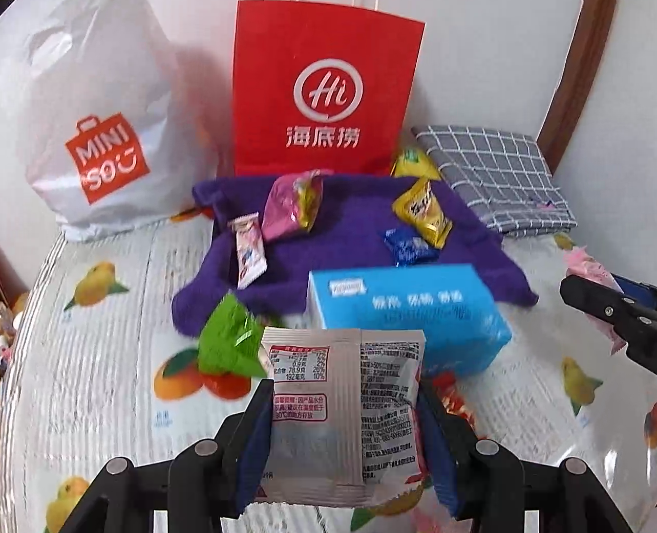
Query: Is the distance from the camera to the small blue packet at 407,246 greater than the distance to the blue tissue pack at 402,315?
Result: Yes.
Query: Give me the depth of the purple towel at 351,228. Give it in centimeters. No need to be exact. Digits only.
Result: 39
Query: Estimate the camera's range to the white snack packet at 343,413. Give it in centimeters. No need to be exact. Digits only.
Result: 10
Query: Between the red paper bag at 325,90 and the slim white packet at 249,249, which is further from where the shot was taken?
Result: red paper bag
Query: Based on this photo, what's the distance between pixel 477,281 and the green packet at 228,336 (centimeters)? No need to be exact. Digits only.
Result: 21
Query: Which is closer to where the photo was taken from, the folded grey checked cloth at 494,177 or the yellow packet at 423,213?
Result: yellow packet
